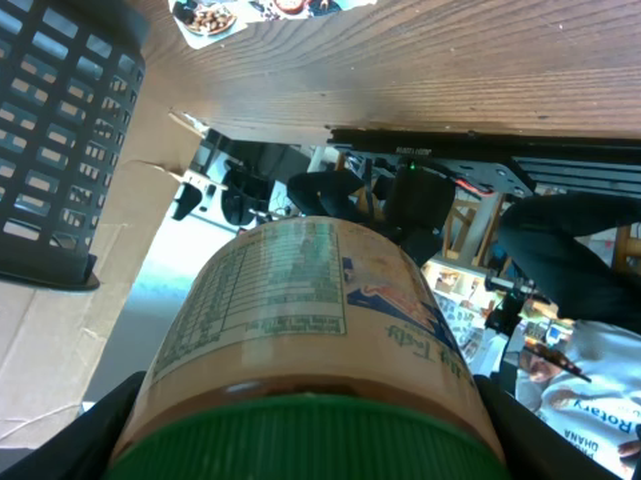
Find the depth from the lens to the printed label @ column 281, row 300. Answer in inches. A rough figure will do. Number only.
3
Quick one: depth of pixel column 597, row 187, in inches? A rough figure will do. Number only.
14
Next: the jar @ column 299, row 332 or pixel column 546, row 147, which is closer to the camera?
jar @ column 299, row 332
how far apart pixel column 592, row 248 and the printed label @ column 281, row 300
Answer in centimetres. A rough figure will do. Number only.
152
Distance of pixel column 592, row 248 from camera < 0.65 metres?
no
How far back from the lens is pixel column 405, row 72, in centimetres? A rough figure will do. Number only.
33
